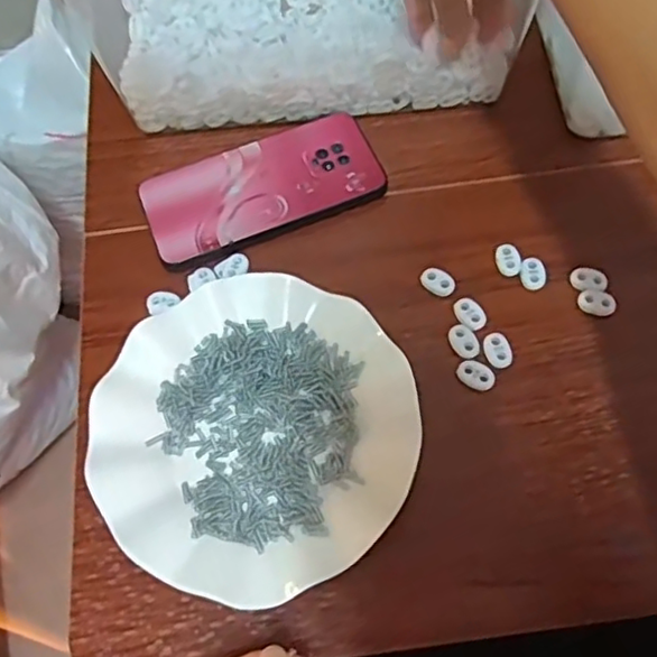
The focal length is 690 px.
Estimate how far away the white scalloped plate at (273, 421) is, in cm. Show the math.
Edge pixels: (88, 440), (421, 440)
Real span parallel to the image plane ≈ 19.6 cm
Apparent span = 421 - 88 = 333 px
Depth = focal length × real span / apparent span = 690 × 19.6 / 333 = 40.6 cm
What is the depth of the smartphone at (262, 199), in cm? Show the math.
Edge pixels: (149, 228), (371, 148)
Real span parallel to the image plane ≈ 16.6 cm
Apparent span = √((371 - 149)² + (228 - 148)²) = 236 px
Depth = focal length × real span / apparent span = 690 × 16.6 / 236 = 48.5 cm
